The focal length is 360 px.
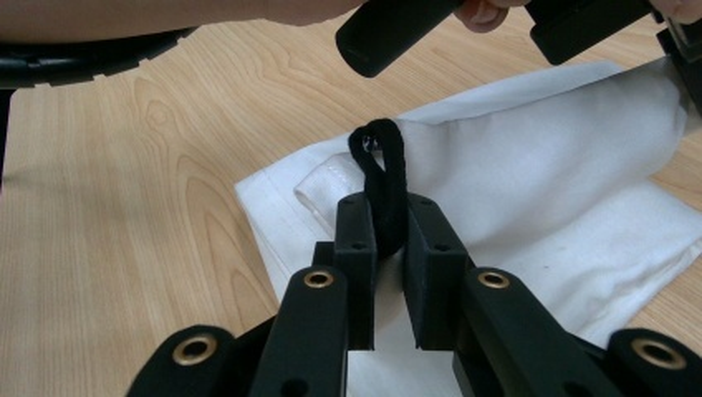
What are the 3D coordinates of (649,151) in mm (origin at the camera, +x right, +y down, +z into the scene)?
(124, -19, 148)

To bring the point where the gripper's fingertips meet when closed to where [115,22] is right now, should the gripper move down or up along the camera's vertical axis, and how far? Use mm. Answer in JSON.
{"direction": "up", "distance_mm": 46}

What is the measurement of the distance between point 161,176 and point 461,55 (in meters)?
0.251

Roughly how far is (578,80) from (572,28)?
0.534 ft

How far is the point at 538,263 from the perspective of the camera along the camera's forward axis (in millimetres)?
161

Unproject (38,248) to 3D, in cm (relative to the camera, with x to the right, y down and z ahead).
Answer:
(-19.6, 3.2, 22.4)

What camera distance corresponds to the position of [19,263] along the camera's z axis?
0.218m

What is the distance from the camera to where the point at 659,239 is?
16.4cm

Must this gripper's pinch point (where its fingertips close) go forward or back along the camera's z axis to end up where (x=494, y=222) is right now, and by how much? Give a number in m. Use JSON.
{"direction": "forward", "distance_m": 0.019}

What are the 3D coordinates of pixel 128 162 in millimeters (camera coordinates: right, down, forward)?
(-167, -26, 269)

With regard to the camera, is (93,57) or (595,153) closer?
(93,57)

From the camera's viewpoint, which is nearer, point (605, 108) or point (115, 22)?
point (115, 22)

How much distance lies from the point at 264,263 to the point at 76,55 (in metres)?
0.127

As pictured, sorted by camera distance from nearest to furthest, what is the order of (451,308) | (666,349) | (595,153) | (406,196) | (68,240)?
(666,349) < (451,308) < (406,196) < (595,153) < (68,240)

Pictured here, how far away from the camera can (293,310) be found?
2.39 inches

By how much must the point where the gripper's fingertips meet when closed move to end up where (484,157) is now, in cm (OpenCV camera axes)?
(4.0, -2.1, 1.9)

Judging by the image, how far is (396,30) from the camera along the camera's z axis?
122 mm

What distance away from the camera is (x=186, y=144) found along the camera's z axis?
0.272m

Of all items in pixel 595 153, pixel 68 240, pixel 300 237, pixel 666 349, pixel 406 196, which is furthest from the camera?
pixel 68 240

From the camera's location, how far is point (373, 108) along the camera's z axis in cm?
26.7

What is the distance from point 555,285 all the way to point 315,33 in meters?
0.315

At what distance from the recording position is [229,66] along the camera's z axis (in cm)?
34.4

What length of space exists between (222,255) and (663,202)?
227mm

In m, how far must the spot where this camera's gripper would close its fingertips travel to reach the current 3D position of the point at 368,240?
0.035

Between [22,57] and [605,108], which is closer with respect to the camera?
[22,57]

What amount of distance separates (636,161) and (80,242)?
300 mm

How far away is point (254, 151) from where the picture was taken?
25.5 cm
